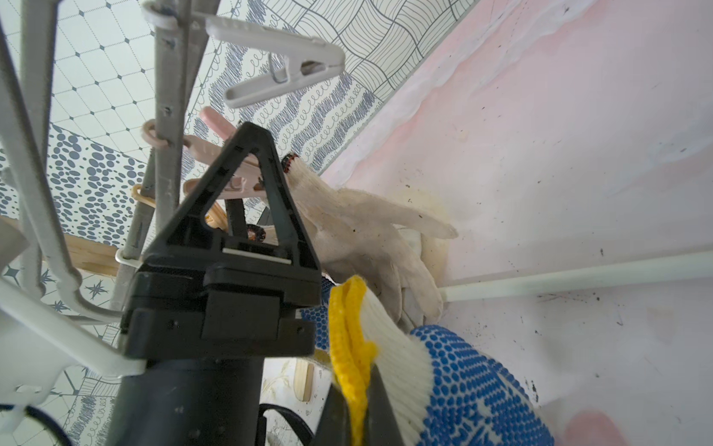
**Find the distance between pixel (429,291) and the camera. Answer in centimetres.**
27.3 centimetres from the camera.

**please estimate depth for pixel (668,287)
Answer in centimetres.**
Its depth is about 17.8 centimetres.

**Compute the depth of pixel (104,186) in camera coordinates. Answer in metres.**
About 0.653 metres.

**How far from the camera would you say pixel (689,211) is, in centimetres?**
That's 18.1 centimetres.

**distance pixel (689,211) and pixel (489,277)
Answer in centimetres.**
Approximately 13.1 centimetres.

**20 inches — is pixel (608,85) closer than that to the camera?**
Yes

